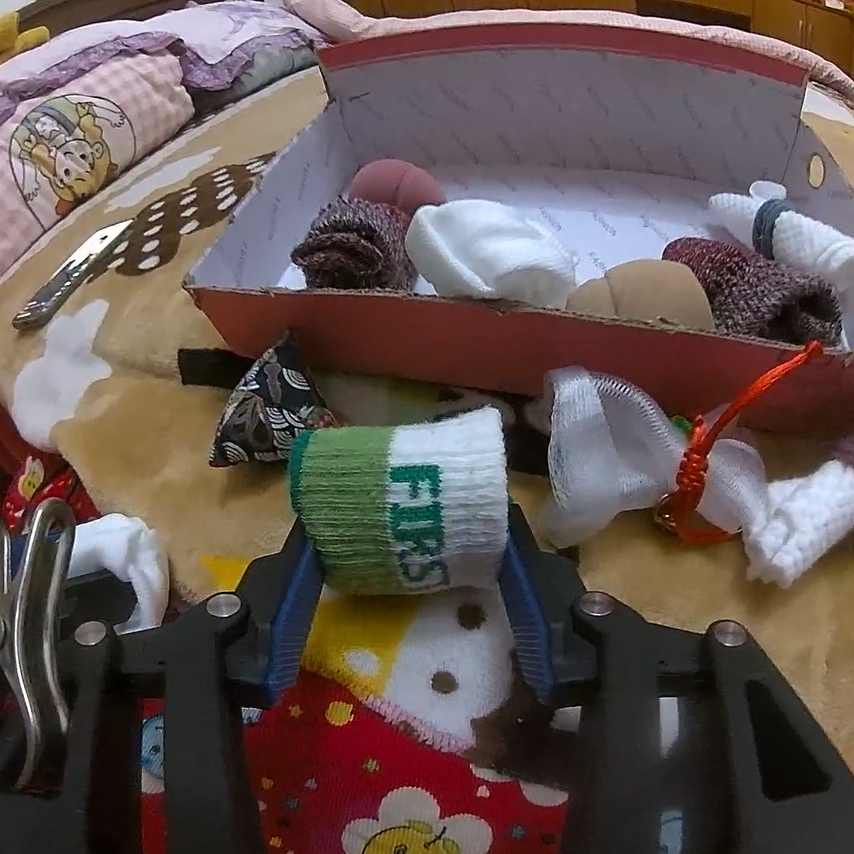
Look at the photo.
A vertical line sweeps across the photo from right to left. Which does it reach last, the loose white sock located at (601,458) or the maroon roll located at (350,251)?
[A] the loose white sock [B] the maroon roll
[B] the maroon roll
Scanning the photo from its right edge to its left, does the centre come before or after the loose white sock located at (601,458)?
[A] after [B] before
[A] after
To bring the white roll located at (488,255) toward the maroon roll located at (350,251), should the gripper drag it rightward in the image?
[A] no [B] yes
[A] no
